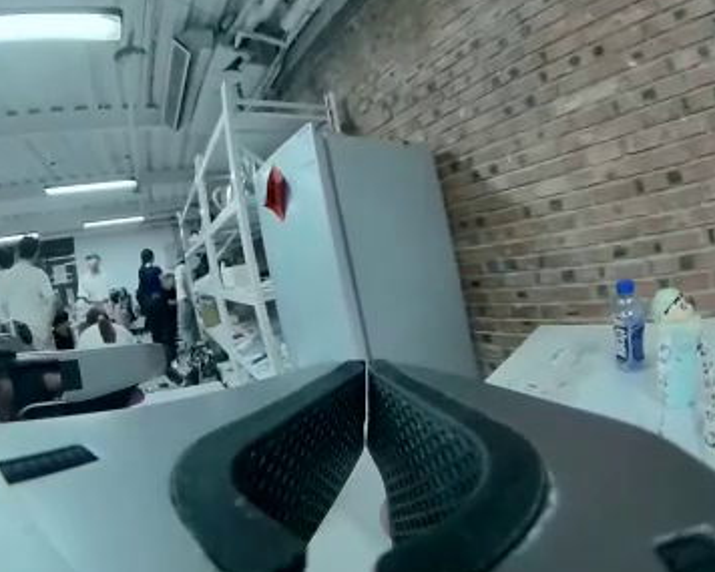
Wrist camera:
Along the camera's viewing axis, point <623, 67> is 0.531 metres out.
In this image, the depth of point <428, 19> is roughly 0.930 metres.
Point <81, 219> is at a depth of 3.521 metres.
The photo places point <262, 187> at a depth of 1.090 metres.
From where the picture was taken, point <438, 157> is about 1.132 metres away.
